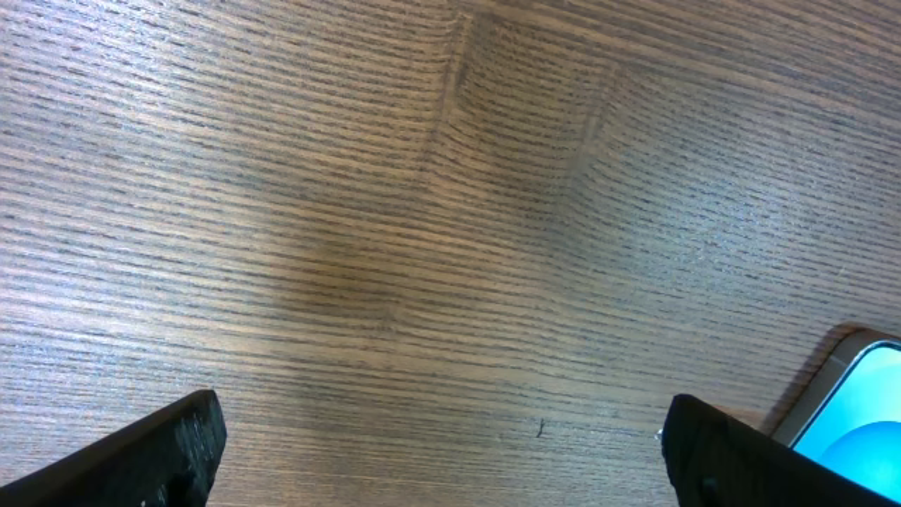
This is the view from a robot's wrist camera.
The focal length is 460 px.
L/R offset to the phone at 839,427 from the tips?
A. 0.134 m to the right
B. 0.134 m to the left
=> A
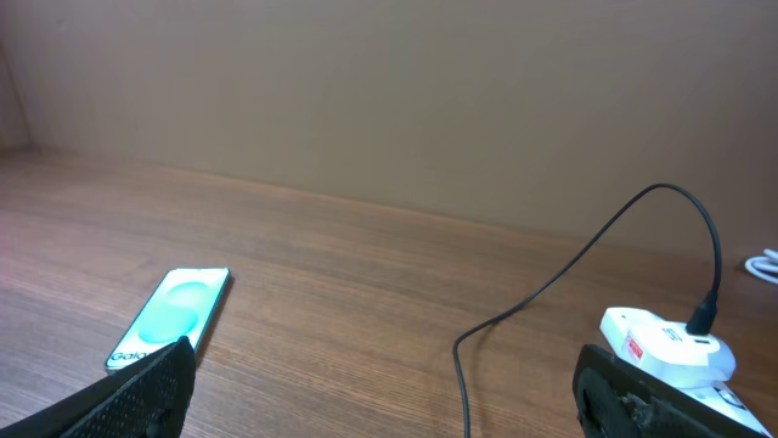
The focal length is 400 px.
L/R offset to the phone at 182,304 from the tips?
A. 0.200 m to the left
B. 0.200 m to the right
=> A
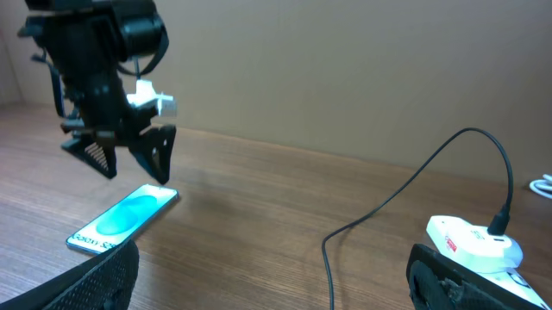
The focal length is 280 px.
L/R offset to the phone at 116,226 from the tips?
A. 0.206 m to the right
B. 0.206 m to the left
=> B
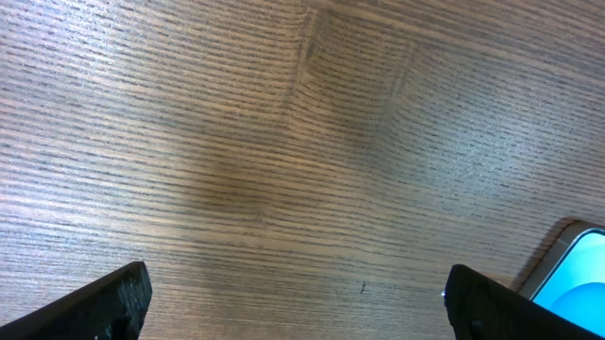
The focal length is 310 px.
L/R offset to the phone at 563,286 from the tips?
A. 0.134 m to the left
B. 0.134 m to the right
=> B
